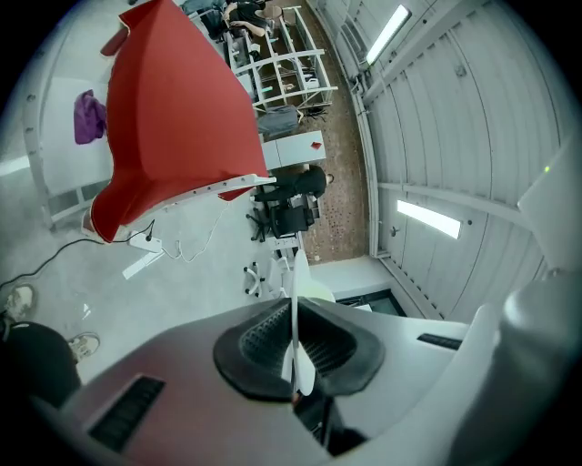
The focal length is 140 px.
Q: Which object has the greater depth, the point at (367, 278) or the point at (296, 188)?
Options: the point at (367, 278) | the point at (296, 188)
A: the point at (367, 278)
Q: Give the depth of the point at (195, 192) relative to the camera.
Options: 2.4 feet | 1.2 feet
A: 1.2 feet
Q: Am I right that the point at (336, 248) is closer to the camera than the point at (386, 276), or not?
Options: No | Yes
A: No
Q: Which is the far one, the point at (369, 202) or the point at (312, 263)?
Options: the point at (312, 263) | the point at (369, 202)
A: the point at (312, 263)
